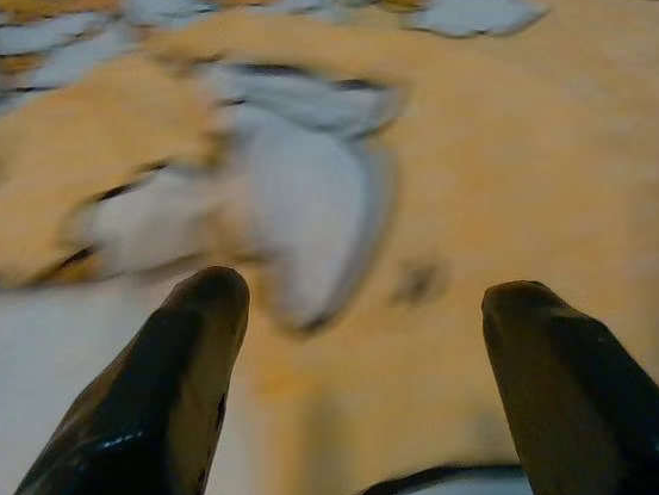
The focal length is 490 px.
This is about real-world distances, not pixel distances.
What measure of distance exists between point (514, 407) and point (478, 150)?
0.599 feet

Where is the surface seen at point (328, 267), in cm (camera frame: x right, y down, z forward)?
(0.0, 0.9, 22.6)

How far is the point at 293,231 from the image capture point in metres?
0.23

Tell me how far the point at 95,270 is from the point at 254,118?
4.57 inches

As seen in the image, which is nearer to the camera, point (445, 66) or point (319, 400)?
point (319, 400)

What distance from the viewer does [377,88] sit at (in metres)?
0.27

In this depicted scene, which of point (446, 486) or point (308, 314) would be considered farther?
point (308, 314)

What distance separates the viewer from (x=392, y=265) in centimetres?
22.4

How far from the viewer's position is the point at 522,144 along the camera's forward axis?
0.25m

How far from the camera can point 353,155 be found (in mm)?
246

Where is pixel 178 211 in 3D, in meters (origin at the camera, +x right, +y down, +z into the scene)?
(-0.079, -0.019, 0.256)

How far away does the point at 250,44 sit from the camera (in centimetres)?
30.8

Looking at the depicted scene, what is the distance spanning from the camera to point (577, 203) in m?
0.23

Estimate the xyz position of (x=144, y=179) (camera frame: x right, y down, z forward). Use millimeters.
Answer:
(-100, -37, 264)

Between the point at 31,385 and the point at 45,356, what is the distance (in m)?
0.01

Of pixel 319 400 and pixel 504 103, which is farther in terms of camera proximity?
pixel 504 103

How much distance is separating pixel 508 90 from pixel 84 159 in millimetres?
242

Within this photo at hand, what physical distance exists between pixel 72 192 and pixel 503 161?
0.762 ft

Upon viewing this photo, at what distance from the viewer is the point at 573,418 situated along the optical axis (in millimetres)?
67

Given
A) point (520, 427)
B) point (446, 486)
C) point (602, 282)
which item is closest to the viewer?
point (520, 427)

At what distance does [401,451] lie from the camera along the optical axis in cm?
18.2

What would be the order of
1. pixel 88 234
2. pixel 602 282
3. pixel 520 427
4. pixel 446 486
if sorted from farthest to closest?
pixel 88 234, pixel 602 282, pixel 446 486, pixel 520 427

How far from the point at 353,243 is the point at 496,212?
7.0 cm
